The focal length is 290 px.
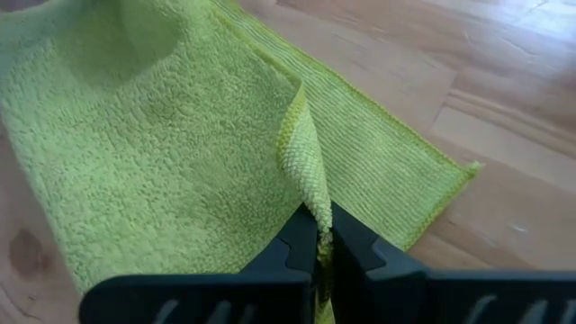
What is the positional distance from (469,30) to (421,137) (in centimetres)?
7.1

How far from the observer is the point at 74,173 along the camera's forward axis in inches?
6.04

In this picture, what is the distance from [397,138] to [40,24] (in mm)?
231

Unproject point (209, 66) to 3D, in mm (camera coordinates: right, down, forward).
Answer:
(-47, -55, 165)

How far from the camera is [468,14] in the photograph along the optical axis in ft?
0.526

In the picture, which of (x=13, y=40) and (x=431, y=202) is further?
(x=13, y=40)

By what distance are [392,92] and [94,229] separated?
0.165m

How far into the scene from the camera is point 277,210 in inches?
5.35

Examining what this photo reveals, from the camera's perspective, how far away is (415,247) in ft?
0.401

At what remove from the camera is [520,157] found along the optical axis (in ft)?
0.418

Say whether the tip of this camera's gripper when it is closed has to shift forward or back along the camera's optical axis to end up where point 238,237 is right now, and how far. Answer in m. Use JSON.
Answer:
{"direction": "forward", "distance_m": 0.026}

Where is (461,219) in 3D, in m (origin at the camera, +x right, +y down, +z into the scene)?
(0.072, 0.024, 0.123)

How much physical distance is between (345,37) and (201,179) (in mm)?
115

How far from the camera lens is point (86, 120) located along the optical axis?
165 mm

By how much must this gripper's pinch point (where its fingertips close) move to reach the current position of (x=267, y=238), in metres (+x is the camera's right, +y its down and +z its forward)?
(-0.022, 0.016, 0.023)

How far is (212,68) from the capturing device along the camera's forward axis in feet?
0.540

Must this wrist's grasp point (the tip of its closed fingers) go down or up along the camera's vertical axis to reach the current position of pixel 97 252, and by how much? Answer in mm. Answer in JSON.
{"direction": "down", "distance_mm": 24}

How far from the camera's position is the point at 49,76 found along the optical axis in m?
0.176

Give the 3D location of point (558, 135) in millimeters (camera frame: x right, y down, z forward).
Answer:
(118, -12, 128)

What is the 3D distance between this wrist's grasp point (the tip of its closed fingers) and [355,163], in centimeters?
3.9

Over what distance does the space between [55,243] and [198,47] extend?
13.3 centimetres

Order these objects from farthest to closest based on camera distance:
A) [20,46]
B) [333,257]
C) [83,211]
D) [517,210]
[20,46] → [83,211] → [517,210] → [333,257]

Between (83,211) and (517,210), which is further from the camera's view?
(83,211)

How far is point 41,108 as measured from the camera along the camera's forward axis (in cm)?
16.8

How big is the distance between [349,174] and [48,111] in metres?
0.175

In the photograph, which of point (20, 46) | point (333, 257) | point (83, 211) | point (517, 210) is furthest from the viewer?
point (20, 46)
